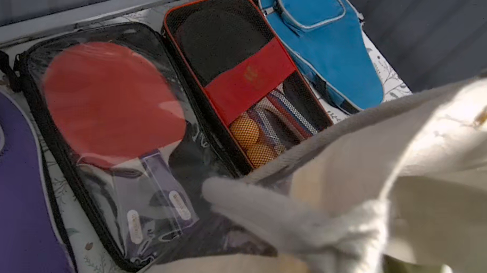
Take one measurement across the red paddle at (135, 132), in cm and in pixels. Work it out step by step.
Actual span ≈ 12.9 cm
Edge pixels: (83, 162), (181, 108)
Span in pixels = sqrt((181 - 83)^2 + (162 - 108)^2) = 112 px
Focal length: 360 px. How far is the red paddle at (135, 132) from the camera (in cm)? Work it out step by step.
Distance = focal length * actual span / span in pixels = 360 * 12.9 / 112 = 41.5 cm
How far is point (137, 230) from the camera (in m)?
0.370
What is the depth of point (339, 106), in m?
0.581
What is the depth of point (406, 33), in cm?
70.7
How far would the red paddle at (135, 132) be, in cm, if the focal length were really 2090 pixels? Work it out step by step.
Distance = focal length * actual span / span in pixels = 2090 * 12.9 / 112 = 240.7 cm
